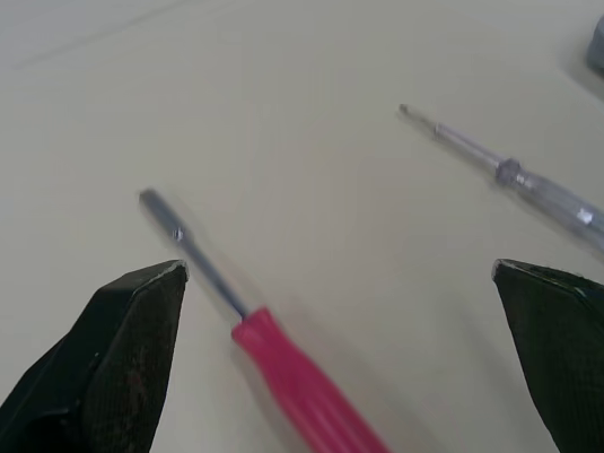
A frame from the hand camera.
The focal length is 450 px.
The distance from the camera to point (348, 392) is 171 millimetres.
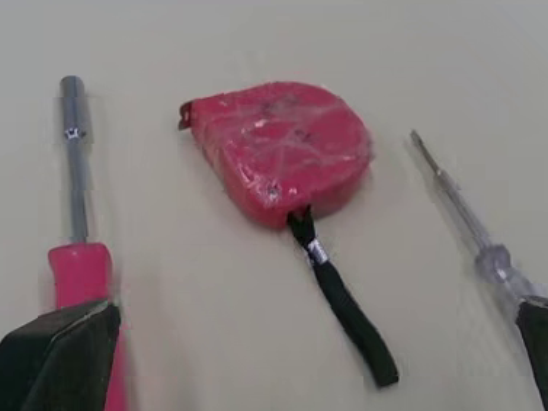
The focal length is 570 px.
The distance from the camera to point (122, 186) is 212 millimetres.
